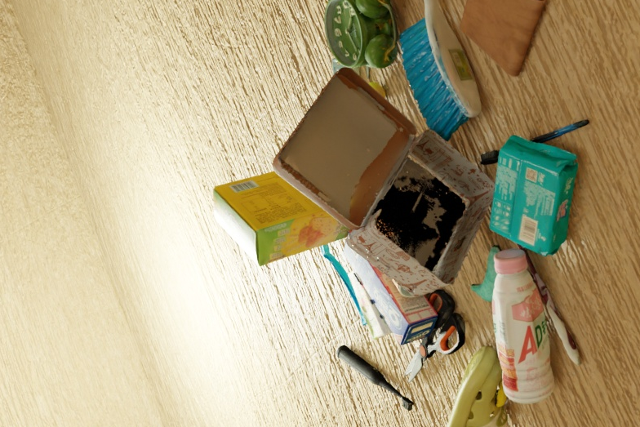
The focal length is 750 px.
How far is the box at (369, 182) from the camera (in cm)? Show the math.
Opposite edges: (301, 118), (467, 251)
Physical span across the view ≈ 26.5 cm
Span in the image = √((467 − 301)² + (251 − 118)²) = 213 px
Distance from the camera = focal length × physical span ÷ span in the image = 750 × 26.5 ÷ 213 = 93.3 cm
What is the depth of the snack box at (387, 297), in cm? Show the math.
Opposite edges: (346, 245), (410, 342)
Physical span across the view ≈ 18.4 cm
Span in the image = √((410 − 346)² + (342 − 245)²) = 116 px
Distance from the camera = focal length × physical span ÷ span in the image = 750 × 18.4 ÷ 116 = 119.0 cm
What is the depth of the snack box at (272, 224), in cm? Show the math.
Opposite edges: (214, 188), (347, 233)
Physical span across the view ≈ 22.9 cm
Span in the image = √((347 − 214)² + (233 − 188)²) = 140 px
Distance from the camera = focal length × physical span ÷ span in the image = 750 × 22.9 ÷ 140 = 122.7 cm
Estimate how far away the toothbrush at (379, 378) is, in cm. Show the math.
Opposite edges: (338, 348), (412, 405)
Physical span across the view ≈ 16.8 cm
Span in the image = √((412 − 338)² + (405 − 348)²) = 93 px
Distance from the camera = focal length × physical span ÷ span in the image = 750 × 16.8 ÷ 93 = 135.5 cm
